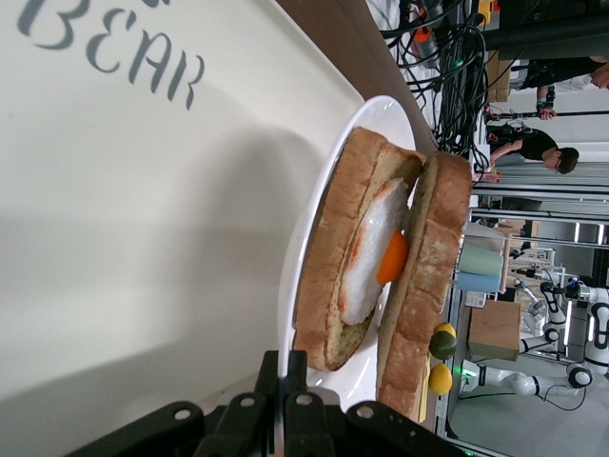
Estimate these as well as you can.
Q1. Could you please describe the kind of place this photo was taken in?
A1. A robotics lab or workshop.

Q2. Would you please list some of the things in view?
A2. Bread, an egg, a white plate, cables, robot arms, a cardboard box and people.

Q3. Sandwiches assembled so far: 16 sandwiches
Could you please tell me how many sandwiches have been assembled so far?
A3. 16 sandwiches.

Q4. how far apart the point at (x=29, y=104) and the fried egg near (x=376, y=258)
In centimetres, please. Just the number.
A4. 16.1

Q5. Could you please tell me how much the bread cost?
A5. Sorry, the photo can't show that.

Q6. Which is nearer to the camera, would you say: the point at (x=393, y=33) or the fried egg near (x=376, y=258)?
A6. fried egg near (x=376, y=258)

